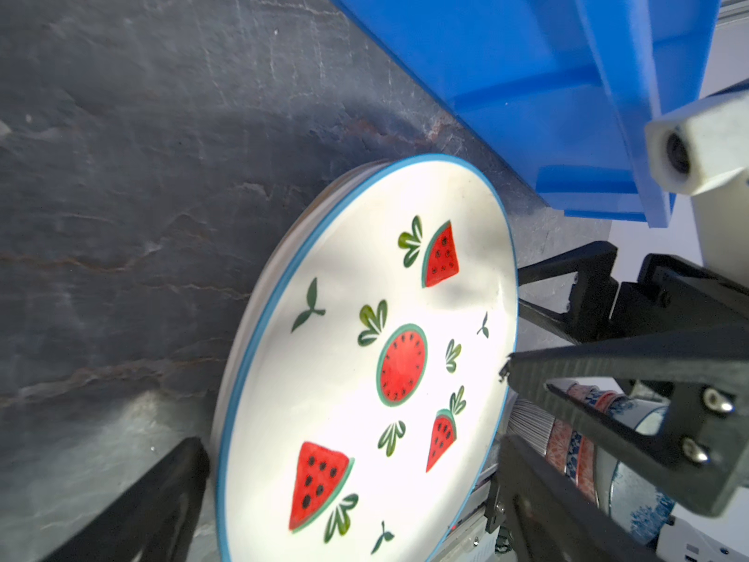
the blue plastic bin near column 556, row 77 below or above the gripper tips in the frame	above
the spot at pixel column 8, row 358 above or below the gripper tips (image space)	above
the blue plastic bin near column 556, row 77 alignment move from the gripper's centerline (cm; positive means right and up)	+9.6, +9.9
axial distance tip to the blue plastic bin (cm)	10.0
